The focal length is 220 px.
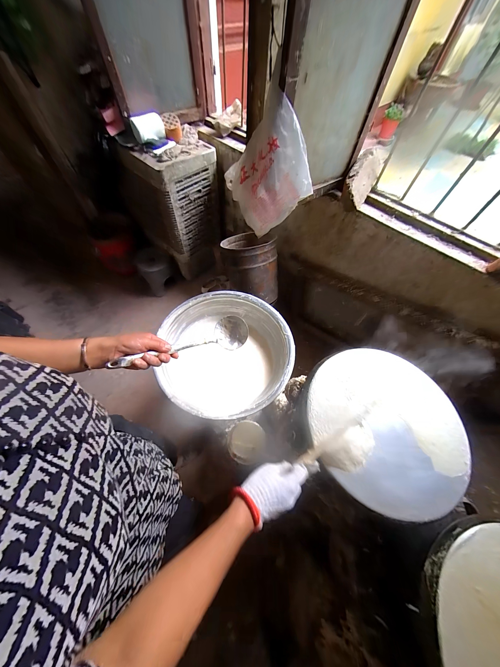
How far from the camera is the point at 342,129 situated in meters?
0.777

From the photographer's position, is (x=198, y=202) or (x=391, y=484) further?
(x=198, y=202)

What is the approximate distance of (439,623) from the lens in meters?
0.372

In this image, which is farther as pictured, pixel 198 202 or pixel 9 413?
pixel 198 202

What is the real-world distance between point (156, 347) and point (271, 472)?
337 millimetres

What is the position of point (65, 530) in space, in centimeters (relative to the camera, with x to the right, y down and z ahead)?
(-15.3, 16.2, 18.1)

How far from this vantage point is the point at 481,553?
41.9 cm

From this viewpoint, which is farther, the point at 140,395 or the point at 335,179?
the point at 140,395

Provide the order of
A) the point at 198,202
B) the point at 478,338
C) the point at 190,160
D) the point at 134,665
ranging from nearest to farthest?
the point at 134,665, the point at 478,338, the point at 190,160, the point at 198,202

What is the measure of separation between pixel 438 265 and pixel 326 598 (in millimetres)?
1276

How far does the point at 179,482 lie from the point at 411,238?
120.6cm

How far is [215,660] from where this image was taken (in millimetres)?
876

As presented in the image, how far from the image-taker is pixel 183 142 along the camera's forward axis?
1.448 metres

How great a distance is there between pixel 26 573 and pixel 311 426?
46.9 cm

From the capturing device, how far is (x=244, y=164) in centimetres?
77.8

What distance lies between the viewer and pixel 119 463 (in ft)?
0.933

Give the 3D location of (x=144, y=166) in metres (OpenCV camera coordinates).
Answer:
(-0.641, -1.011, 1.324)

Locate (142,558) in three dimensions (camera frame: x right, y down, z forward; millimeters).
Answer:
(-177, 372, 361)

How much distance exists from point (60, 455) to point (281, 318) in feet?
2.595

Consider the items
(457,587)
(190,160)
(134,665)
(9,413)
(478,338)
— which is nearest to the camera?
(9,413)

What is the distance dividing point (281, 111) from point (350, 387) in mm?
783

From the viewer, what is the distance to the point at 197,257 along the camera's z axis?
5.735 feet

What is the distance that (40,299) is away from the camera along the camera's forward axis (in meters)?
1.891
